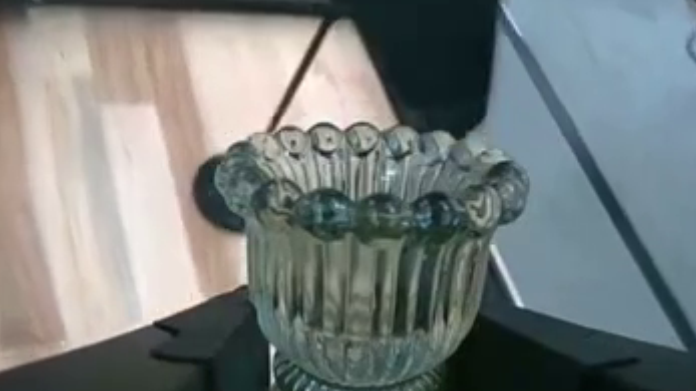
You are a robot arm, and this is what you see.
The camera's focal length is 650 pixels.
From the camera, how far is the spot at (590, 223)? Close to 203.7 cm.
How far is it from the spot at (319, 355) over to the spot at (652, 291)? It comes to 212.0 cm.
Need depth of the spot at (3, 83) from the camera. Somewhere near 46.2 cm.
How far back from the lens is the spot at (247, 125)? 53.7 cm from the camera.
